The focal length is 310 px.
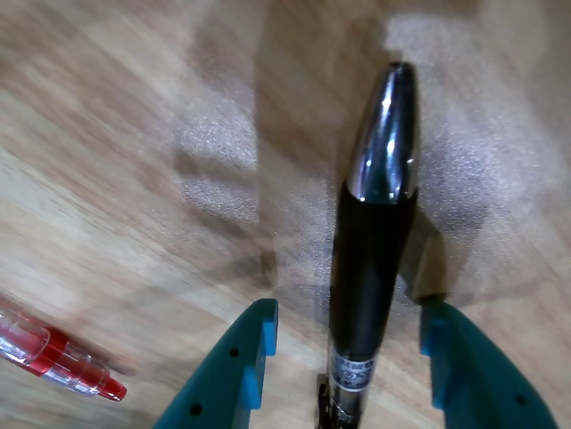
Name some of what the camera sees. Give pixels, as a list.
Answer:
- black pen [373, 259]

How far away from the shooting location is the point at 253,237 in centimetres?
11.8

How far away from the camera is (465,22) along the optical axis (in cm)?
7.5

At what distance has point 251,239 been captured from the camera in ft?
0.39
